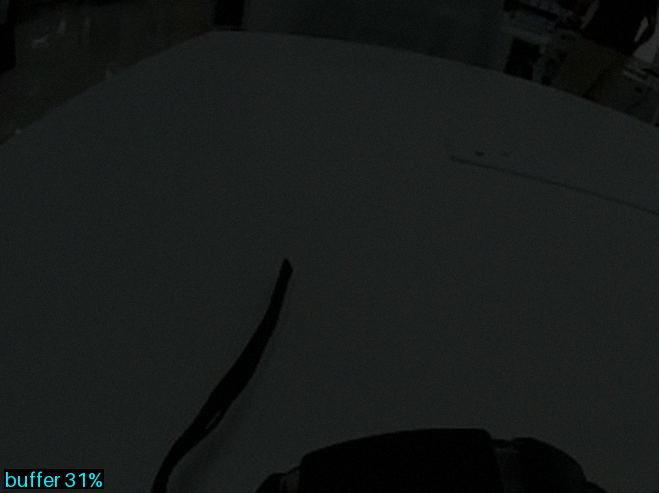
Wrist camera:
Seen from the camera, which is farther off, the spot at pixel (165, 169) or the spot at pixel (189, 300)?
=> the spot at pixel (165, 169)
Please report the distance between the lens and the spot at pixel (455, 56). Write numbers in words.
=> thirty-nine inches
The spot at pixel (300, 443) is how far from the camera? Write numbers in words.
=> seven inches
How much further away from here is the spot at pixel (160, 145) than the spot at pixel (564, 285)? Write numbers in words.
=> four inches
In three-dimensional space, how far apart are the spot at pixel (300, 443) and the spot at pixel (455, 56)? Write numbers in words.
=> thirty-nine inches
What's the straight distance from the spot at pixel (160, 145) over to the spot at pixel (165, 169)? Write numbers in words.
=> two inches
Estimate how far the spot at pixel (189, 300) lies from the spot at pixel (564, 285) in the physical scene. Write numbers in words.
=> nine inches
